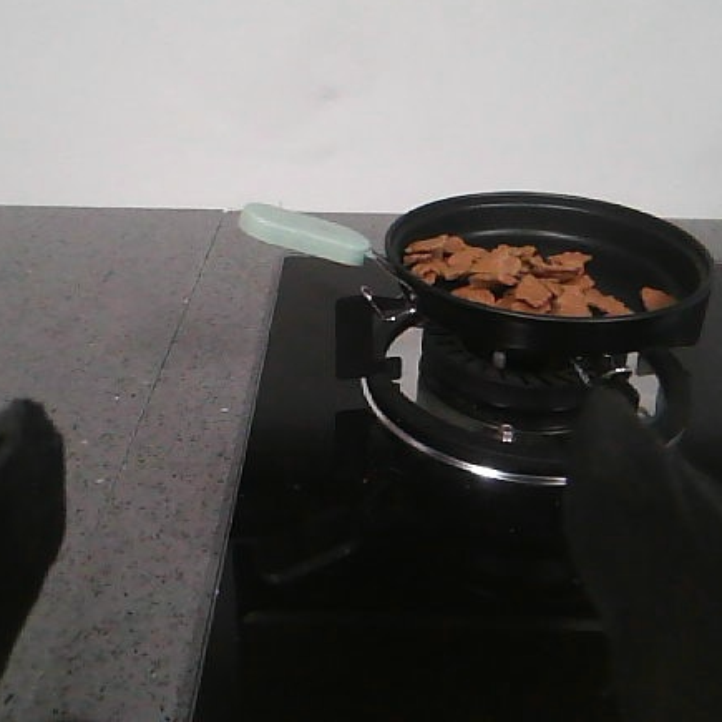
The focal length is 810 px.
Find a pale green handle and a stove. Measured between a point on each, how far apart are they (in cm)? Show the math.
Pale green handle: pixel (306, 233), depth ≈ 37.8 cm
Stove: pixel (400, 585), depth ≈ 33.7 cm
Gap in the image plane ≈ 15.3 cm
Depth gap = 37.8 − 33.7 = 4.1 cm
Total distance = √(gap in the image plane² + depth gap²) = √(15.3² + 4.1²) = 15.8 cm
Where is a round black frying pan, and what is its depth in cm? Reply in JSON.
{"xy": [638, 249], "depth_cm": 46.8}
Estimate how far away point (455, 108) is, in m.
0.673
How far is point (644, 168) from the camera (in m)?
0.694
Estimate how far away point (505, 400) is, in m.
0.410
